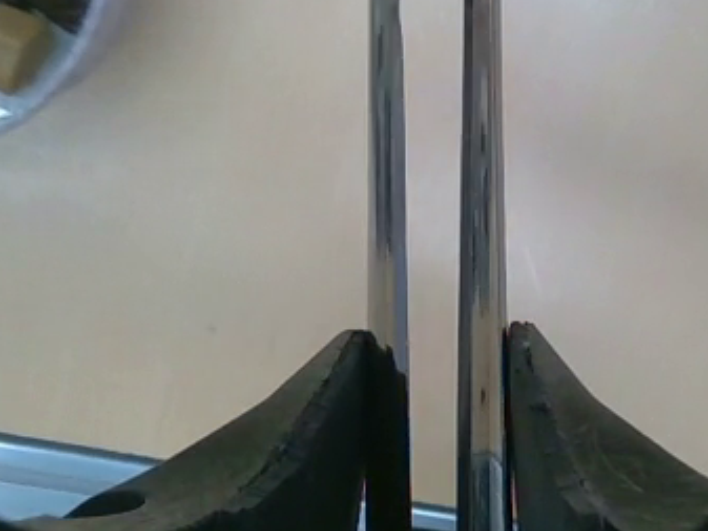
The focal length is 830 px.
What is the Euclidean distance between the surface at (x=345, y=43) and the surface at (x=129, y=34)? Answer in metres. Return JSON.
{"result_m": 0.076}
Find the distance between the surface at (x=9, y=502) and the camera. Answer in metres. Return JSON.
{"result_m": 0.357}
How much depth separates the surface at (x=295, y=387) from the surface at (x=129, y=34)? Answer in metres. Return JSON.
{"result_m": 0.186}
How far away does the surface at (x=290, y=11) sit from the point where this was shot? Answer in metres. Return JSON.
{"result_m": 0.305}
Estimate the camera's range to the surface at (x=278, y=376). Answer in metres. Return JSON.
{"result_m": 0.355}
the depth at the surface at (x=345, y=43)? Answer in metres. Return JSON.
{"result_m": 0.311}
